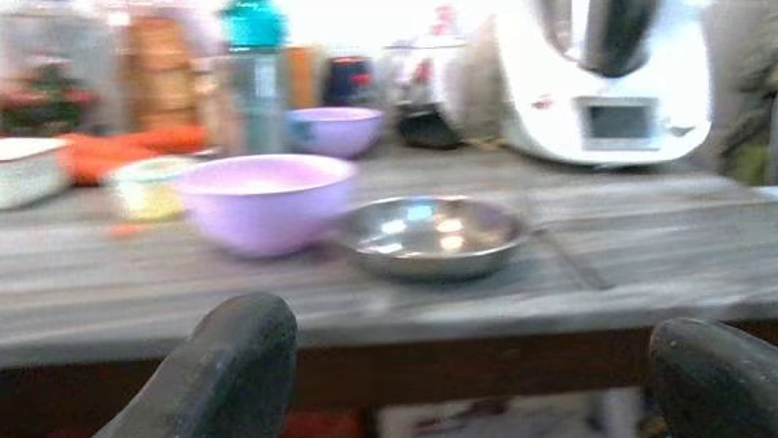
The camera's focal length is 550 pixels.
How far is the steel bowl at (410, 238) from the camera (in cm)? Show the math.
True size ≈ 14.9 cm
Edge pixels: (338, 238), (523, 238)
Apparent size = 523 - 338 = 185 px
Depth = focal length · true size / apparent size = 550 · 14.9 / 185 = 44.3 cm
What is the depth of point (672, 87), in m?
0.787
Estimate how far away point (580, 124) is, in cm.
76.1
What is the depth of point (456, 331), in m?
0.376
